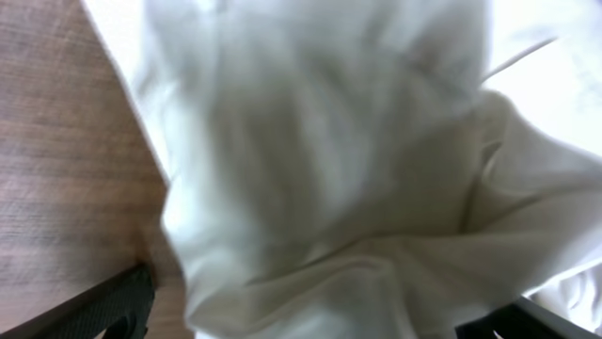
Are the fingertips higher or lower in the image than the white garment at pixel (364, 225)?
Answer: The fingertips are lower in the image.
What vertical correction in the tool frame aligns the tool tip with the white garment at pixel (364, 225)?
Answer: Jog 13 mm up.
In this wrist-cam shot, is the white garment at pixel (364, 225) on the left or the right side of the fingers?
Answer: Right, I think.
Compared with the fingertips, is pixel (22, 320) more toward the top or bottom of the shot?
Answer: Pixel (22, 320) is closer to the bottom edge than the fingertips.
